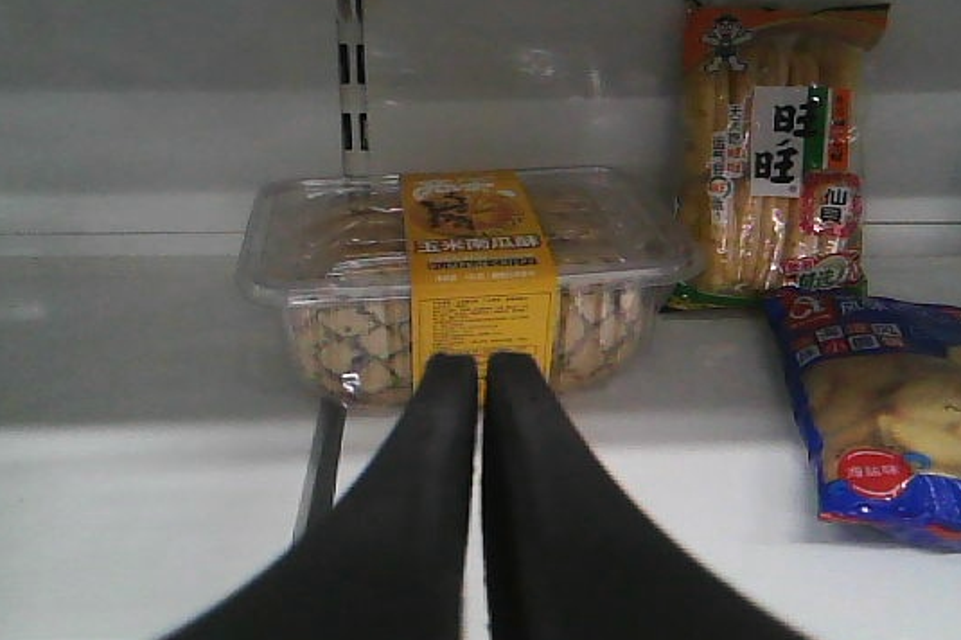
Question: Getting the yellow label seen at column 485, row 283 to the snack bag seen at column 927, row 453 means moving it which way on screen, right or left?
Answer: Right.

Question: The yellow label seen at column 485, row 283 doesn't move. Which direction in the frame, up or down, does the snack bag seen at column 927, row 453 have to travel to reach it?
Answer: Up.

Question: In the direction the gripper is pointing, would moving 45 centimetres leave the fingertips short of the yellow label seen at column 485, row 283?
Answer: No.

